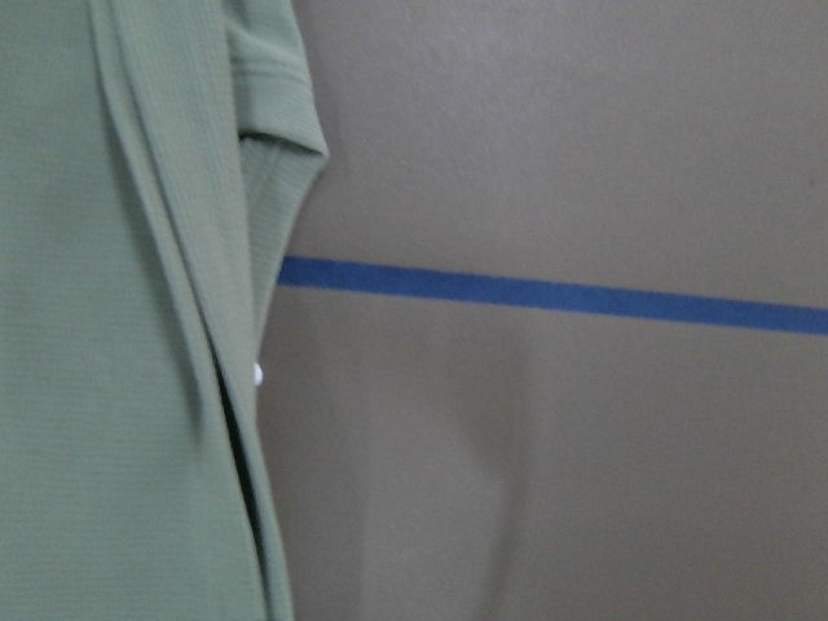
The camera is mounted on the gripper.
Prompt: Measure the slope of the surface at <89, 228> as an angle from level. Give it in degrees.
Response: 5 deg

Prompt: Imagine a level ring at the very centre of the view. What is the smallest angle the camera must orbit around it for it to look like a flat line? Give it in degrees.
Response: 81 deg

